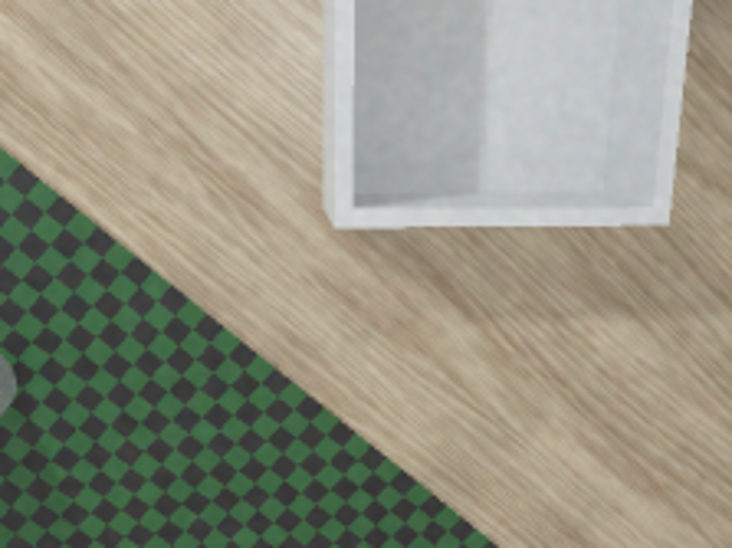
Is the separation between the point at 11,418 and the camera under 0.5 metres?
no
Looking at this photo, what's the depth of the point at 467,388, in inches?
15.7
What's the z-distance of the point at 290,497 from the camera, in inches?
41.7
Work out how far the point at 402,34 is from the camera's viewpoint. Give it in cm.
36.2
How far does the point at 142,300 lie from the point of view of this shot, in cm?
99.2
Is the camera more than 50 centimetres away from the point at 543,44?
no
